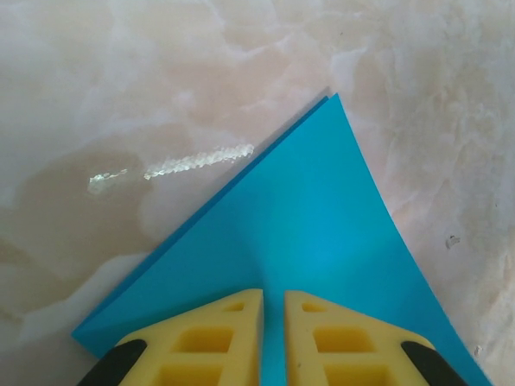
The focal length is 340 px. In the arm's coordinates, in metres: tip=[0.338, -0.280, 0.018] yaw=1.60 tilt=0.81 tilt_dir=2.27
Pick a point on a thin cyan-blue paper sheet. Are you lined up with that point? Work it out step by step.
Thin cyan-blue paper sheet: pixel (302, 222)
Spot straight below the gripper: (267, 303)
Offset right in the image: about 0.013 m
Offset up in the image: about 0.022 m
Image right, in the arm's axes = (cos(yaw), sin(yaw)) = (cos(1.60), sin(1.60)) = (-0.029, 1.000)
Image up, in the arm's axes = (-sin(yaw), cos(yaw)) = (-1.000, -0.029)
Move = offset right * image right + offset up * image up = 0.013 * (-0.029, 1.000) + 0.022 * (-1.000, -0.029) = (-0.022, 0.012) m
New position = tip + move = (0.338, -0.280) + (-0.022, 0.012) = (0.316, -0.268) m
Distance to move = sqrt((-0.022)^2 + 0.012^2) = 0.025 m
Lined up (within 0.02 m)? 0.025 >= 0.02, so no
